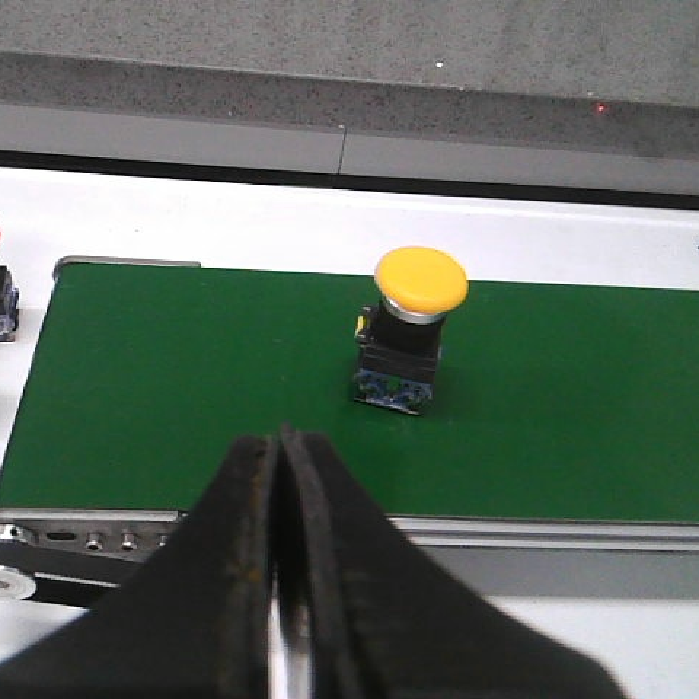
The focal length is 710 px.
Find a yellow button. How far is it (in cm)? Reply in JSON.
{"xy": [420, 277], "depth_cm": 29.4}
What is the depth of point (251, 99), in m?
0.517
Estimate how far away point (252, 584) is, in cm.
7.2
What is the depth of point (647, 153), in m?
0.554
